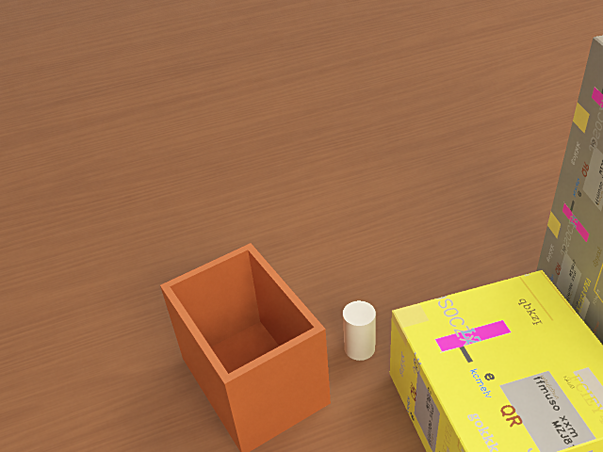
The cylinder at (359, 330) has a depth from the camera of 438 mm.
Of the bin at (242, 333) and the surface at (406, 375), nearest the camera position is the surface at (406, 375).
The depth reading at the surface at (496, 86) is 722 mm.
